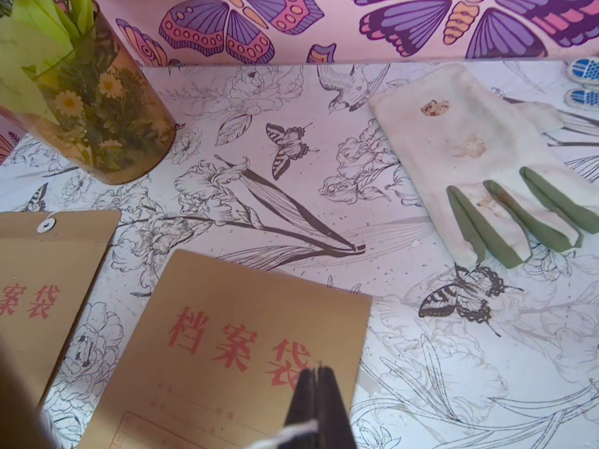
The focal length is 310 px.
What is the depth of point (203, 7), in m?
0.482
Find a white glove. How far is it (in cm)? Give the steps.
Location: (478, 160)
Edge pixels: (445, 66), (539, 239)
Apparent size = √((539 - 445)² + (239 - 66)²) = 197 px
True size ≈ 23.3 cm
Depth = focal length × true size / apparent size = 310 × 23.3 / 197 = 36.7 cm
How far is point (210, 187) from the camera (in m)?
0.407
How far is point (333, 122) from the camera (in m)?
0.415
